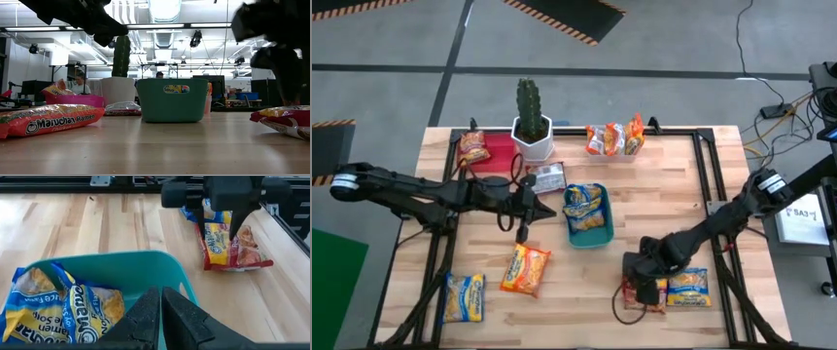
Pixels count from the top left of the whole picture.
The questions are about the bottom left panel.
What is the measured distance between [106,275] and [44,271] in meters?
0.08

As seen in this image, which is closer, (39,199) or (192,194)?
(192,194)

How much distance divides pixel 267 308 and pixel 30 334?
32.4 centimetres

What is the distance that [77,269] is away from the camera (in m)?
0.29

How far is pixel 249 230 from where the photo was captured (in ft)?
1.54

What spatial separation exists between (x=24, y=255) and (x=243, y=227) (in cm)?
42.7

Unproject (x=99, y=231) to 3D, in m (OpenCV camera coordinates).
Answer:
(-0.116, -0.067, 0.467)

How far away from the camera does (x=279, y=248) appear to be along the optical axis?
47.4 centimetres

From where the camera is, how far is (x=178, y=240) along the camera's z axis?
0.46 metres

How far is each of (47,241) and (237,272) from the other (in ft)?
1.18

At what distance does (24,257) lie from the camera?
39.2cm

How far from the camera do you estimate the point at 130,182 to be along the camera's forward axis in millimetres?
596

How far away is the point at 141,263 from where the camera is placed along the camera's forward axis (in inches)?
12.46

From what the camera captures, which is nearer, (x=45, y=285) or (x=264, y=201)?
(x=45, y=285)

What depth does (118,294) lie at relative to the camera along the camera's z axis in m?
0.31

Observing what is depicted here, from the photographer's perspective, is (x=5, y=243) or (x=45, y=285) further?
(x=5, y=243)

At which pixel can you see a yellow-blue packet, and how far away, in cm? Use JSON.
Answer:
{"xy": [56, 313], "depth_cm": 23.3}

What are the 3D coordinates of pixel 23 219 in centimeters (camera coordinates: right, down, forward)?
(-29.0, -9.7, 47.7)
